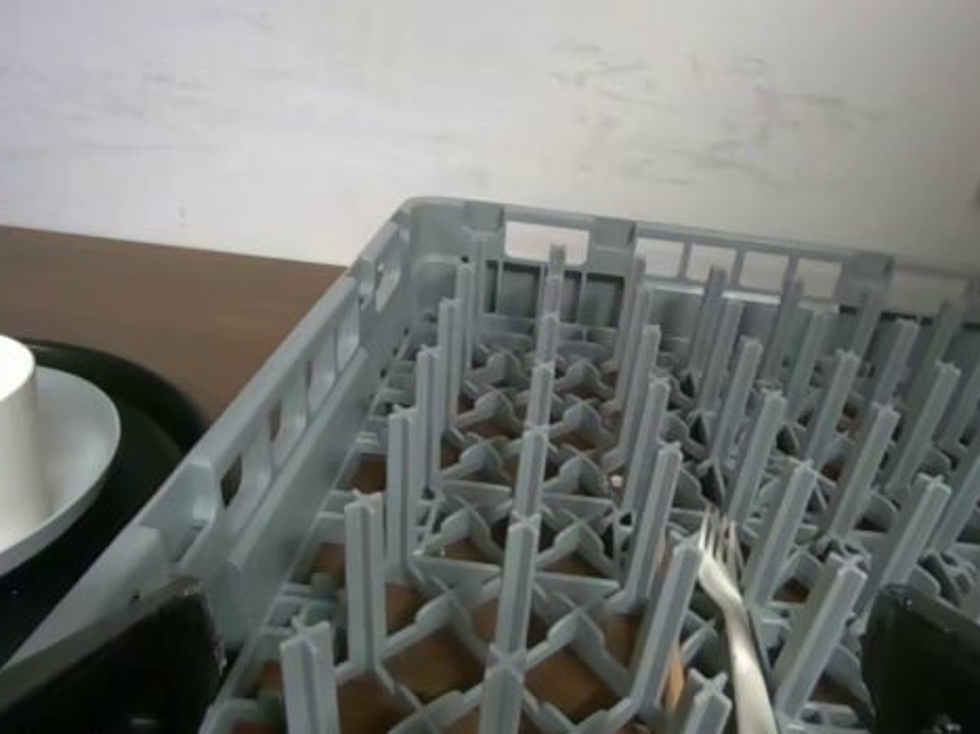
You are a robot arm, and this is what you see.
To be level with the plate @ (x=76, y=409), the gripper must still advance 250 millimetres.
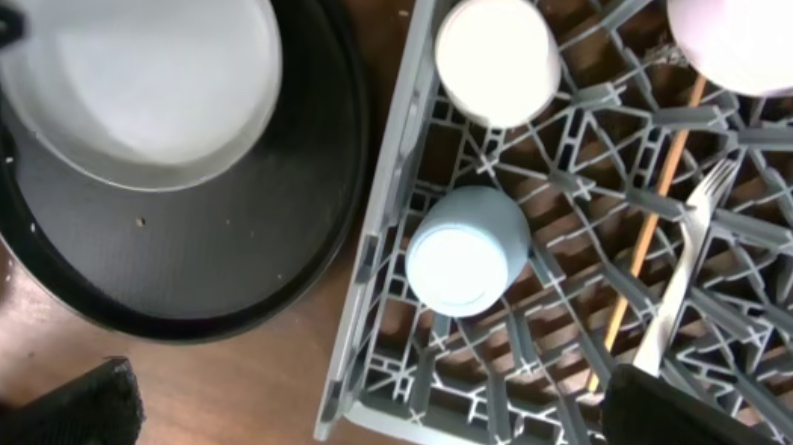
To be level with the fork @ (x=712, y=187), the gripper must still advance 223 millimetres.
